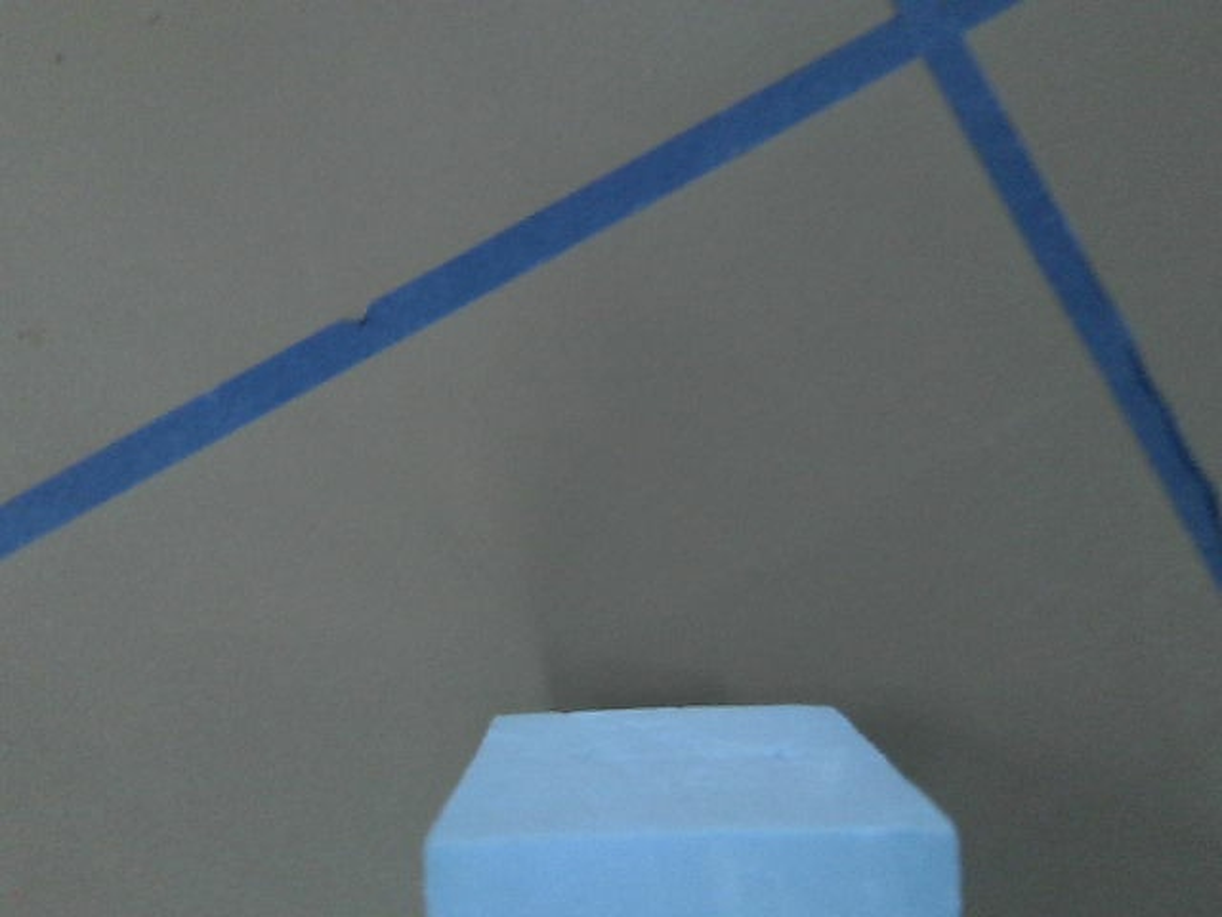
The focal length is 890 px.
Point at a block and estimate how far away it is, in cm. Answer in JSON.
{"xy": [688, 812], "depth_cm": 10.8}
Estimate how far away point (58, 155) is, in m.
0.19
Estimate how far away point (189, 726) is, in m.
0.18
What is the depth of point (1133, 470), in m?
0.18
